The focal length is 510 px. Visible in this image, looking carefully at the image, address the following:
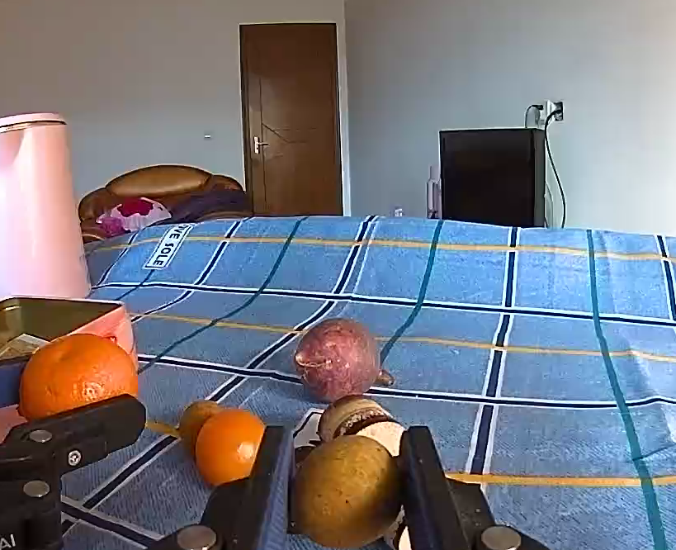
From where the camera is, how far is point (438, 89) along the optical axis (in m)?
2.625

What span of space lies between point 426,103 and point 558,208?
1361 mm

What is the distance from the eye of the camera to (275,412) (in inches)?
10.74

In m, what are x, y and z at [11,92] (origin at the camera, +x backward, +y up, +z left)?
(-3.674, 1.694, 2.925)

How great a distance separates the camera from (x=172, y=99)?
410.0cm

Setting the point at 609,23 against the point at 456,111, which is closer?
the point at 609,23

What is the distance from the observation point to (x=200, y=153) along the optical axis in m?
4.267

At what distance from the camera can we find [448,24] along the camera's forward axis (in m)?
2.393

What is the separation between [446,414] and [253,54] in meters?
4.561

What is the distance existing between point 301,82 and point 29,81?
8.282ft

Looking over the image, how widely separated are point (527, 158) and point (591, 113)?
280 mm

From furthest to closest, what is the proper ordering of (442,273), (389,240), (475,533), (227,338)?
(389,240), (442,273), (227,338), (475,533)

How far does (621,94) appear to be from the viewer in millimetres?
1316

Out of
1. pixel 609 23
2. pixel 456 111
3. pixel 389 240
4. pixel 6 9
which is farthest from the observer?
pixel 6 9

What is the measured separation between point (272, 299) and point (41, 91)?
14.752 feet

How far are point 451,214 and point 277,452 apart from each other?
223.4 centimetres

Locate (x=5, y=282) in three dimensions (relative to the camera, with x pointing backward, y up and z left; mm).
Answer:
(-460, -2, 357)

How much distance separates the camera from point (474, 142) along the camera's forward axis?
6.424 feet

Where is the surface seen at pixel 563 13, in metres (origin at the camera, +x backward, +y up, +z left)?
(-1.512, 0.948, -0.796)

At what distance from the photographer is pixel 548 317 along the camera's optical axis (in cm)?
39.8

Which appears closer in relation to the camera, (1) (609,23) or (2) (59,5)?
(1) (609,23)

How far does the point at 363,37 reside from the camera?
3.849 m

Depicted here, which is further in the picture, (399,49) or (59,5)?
(59,5)
